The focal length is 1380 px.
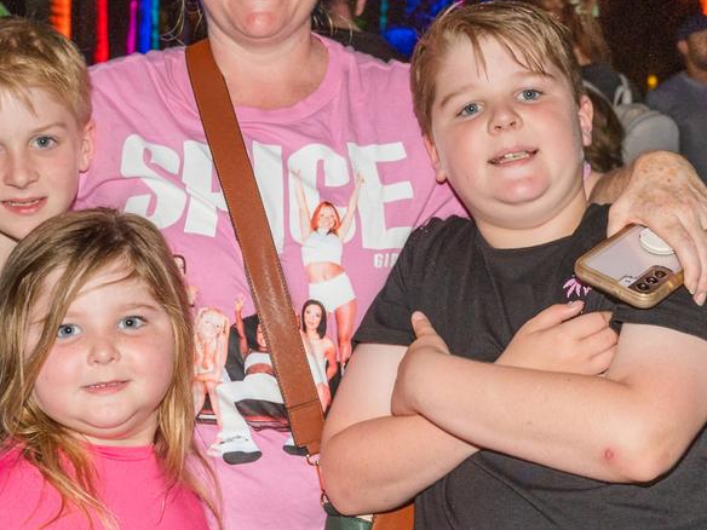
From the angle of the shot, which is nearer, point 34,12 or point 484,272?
point 484,272

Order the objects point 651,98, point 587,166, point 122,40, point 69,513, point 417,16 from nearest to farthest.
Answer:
1. point 69,513
2. point 587,166
3. point 651,98
4. point 122,40
5. point 417,16

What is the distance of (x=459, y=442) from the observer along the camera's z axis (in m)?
2.18

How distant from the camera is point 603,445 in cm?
203

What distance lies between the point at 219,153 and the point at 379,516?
75 cm

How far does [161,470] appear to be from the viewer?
7.93 ft

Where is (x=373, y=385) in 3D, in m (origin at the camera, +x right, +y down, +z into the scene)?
(0.03, 0.21, 2.38)

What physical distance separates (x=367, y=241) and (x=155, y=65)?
0.58 m

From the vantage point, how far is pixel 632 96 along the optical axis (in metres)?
6.86

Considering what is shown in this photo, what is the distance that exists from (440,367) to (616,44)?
43366 millimetres

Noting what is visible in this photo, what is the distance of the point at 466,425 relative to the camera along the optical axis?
2.11m

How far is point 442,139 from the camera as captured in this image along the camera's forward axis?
2384 mm

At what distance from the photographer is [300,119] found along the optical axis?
277cm

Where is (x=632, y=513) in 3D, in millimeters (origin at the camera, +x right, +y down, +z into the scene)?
(419, 374, 2124)

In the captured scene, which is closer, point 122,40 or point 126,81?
point 126,81

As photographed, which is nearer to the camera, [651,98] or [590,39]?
[590,39]

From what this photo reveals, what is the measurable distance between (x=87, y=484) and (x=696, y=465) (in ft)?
3.19

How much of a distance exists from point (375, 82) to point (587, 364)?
0.95 metres

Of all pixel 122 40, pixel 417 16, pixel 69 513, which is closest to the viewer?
pixel 69 513

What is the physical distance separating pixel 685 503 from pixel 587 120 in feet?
2.38

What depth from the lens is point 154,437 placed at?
96.8 inches

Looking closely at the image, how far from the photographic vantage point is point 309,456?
2601mm

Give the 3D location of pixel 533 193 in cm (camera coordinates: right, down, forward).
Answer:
(29, -12, 227)
